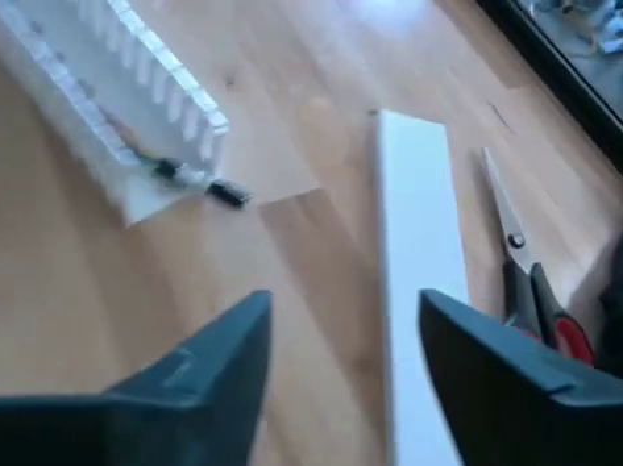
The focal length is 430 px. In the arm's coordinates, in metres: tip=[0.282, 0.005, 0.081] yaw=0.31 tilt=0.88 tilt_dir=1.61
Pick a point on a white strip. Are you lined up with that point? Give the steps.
White strip: at (419, 212)
Where the gripper would land if it went straight down: (264, 377)
Gap right in the picture ~ 0.091 m
Gap up in the picture ~ 0.103 m
Picture right, in the arm's axes = (cos(yaw), sin(yaw)) = (cos(0.31), sin(0.31)) = (0.952, 0.305)
Picture up, in the arm's axes = (-sin(yaw), cos(yaw)) = (-0.305, 0.952)
Move = gap right * picture right + gap up * picture up = 0.091 * (0.952, 0.305) + 0.103 * (-0.305, 0.952) = (0.055, 0.126) m
New position = tip + move = (0.282, 0.005) + (0.055, 0.126) = (0.337, 0.131) m
Length of the move = sqrt(0.055**2 + 0.126**2) = 0.137 m
Lined up (within 0.02 m)? 0.137 >= 0.02, so no
